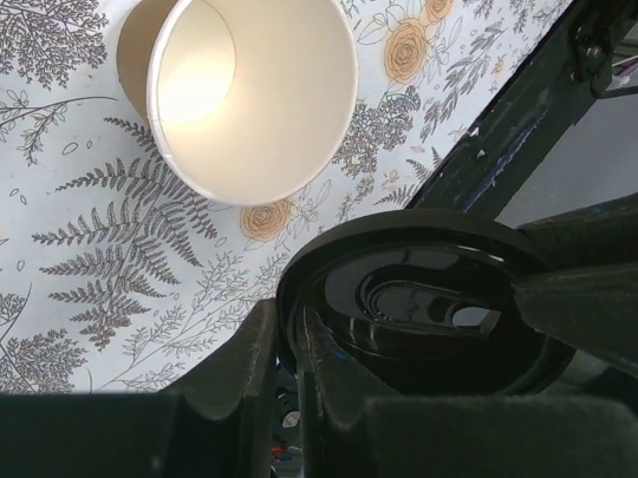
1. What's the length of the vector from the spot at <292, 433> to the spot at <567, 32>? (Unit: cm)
approx. 45.3 cm
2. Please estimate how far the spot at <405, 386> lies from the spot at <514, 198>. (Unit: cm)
approx. 39.5 cm
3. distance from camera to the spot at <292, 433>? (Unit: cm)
approx. 45.0 cm
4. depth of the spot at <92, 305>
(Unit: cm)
approx. 26.5 cm
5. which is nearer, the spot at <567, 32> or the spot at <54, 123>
the spot at <54, 123>
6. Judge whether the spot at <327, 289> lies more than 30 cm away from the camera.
nope
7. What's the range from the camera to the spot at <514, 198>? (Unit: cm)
approx. 50.7 cm
